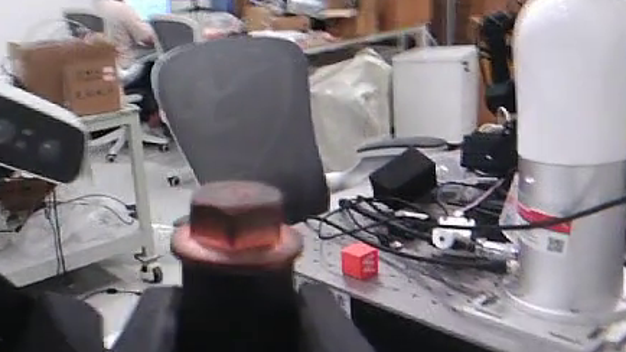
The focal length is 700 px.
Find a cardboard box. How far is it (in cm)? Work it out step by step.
Location: (71, 72)
Endpoints: (23, 82), (115, 73)
Size in pixels = √((115 - 23)² + (82 - 73)²) = 92 px
Physical size ≈ 37.4 cm
Distance from the camera = focal length × physical size / size in pixels = 700 × 37.4 / 92 = 284.6 cm
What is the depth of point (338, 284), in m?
0.835
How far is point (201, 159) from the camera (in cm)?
174.7
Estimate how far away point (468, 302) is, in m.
0.742
